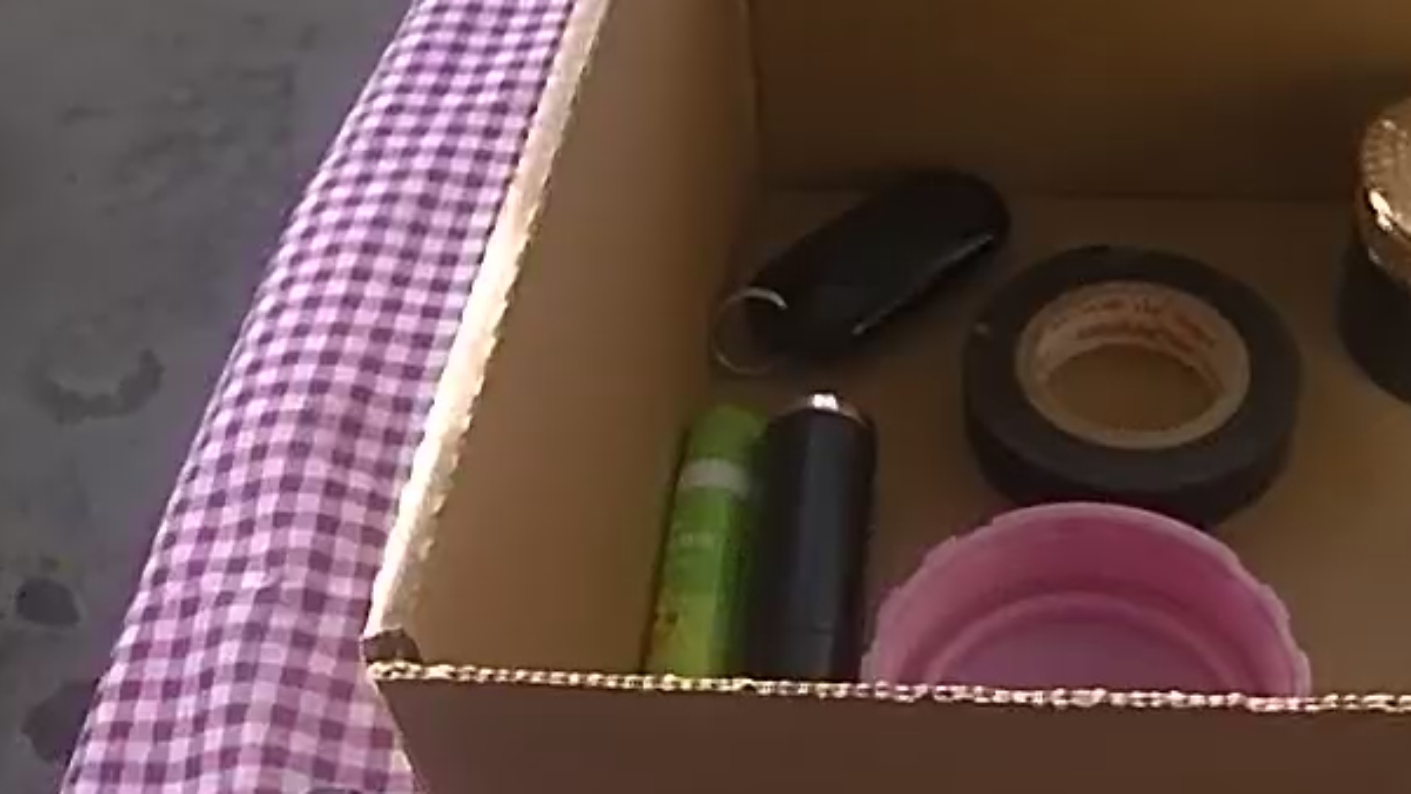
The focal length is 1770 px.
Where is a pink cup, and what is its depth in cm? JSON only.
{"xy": [1081, 607], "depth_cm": 28.3}
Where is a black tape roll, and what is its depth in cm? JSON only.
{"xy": [1132, 381], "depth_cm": 32.7}
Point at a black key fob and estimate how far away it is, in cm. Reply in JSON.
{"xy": [872, 250], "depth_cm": 34.5}
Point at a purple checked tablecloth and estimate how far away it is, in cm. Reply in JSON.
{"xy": [299, 353], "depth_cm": 34.4}
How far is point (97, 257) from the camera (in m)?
1.035
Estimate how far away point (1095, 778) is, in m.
0.174
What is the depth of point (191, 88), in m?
1.158
